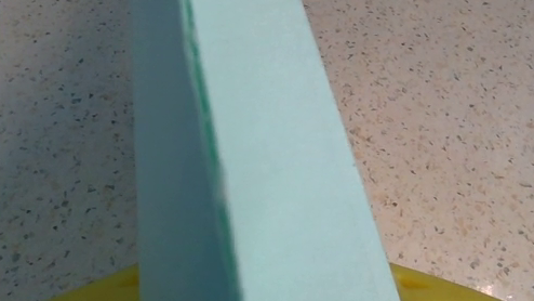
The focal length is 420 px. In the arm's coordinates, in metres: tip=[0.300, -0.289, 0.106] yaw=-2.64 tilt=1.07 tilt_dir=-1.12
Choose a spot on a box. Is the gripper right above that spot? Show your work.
Box: at (247, 143)
Going straight down, the gripper lands at: (274, 286)
Gap right in the picture ≈ -0.008 m
Gap up in the picture ≈ 0.015 m
Picture right, in the arm's axes = (cos(yaw), sin(yaw)) = (cos(-2.64), sin(-2.64)) = (-0.877, -0.481)
Picture up, in the arm's axes = (-sin(yaw), cos(yaw)) = (0.481, -0.877)
Move = gap right × picture right + gap up × picture up = -0.008 × (-0.877, -0.481) + 0.015 × (0.481, -0.877) = (0.014, -0.009) m
New position = tip + move = (0.300, -0.289) + (0.014, -0.009) = (0.314, -0.298) m
Distance to move = √(0.014² + (-0.009)²) = 0.017 m
Lined up (within 0.02 m)? 0.017 < 0.02, so yes
